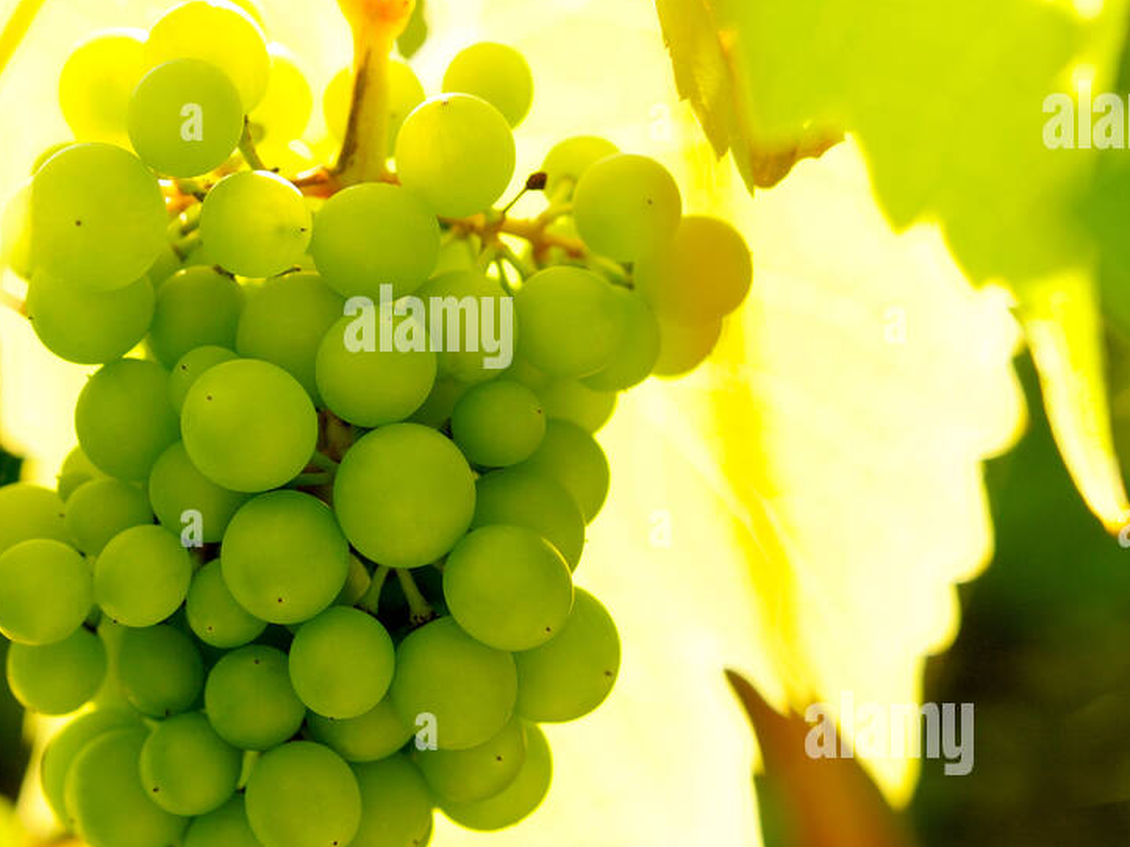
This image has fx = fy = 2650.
Prompt: Given the blurred leaf at (700,500) and the bunch of green grapes at (313,528), return the one closer to the camera.
Response: the bunch of green grapes

